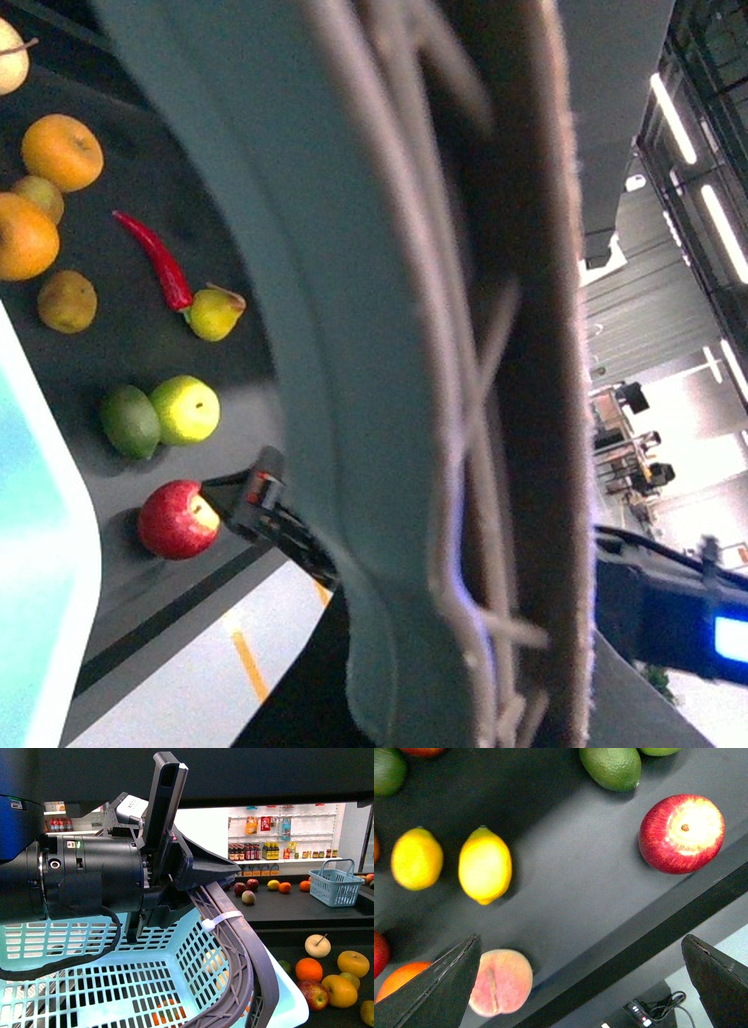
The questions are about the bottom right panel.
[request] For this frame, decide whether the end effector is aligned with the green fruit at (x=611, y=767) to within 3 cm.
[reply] nope
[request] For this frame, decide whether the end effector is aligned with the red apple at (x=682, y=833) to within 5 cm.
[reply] nope
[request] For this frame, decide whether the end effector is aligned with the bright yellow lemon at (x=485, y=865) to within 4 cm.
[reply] nope
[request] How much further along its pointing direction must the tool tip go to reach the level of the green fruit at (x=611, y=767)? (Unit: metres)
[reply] 0.226 m
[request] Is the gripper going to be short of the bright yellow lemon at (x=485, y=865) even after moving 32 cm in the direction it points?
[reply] nope
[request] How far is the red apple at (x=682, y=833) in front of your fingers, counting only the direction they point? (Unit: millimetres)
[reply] 140 mm
